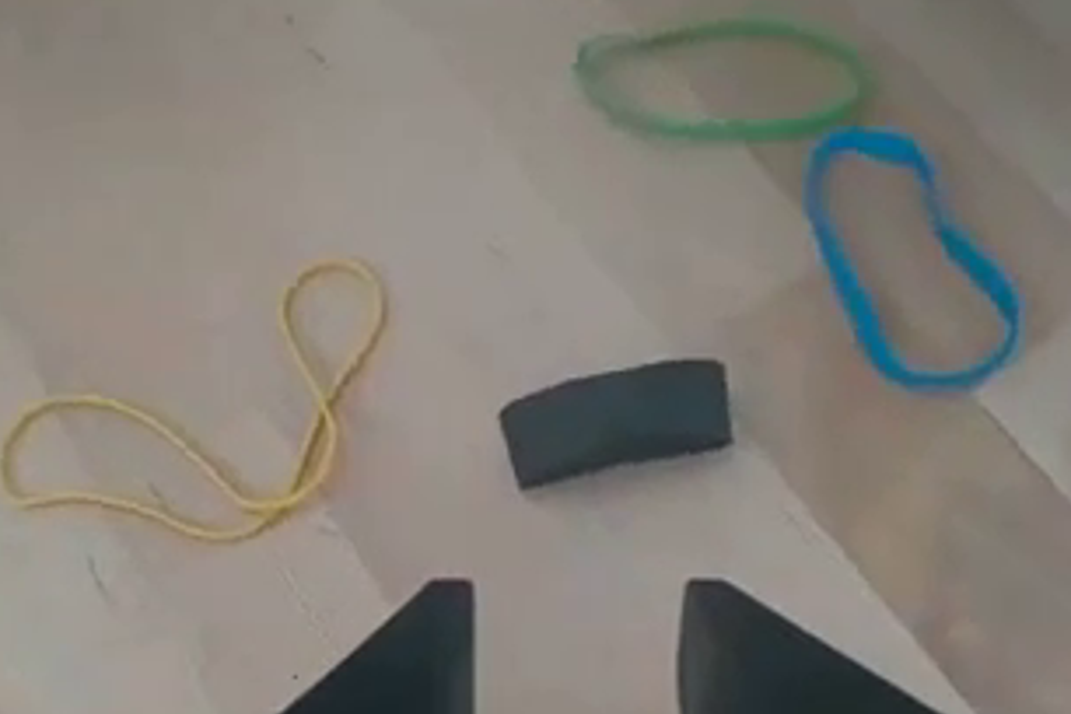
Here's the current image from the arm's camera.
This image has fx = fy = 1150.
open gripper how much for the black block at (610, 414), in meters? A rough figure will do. Around 0.02 meters across.
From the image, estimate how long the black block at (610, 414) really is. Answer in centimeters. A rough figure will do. close to 5 centimeters
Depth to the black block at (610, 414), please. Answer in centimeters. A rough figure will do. The depth is 26 centimeters.
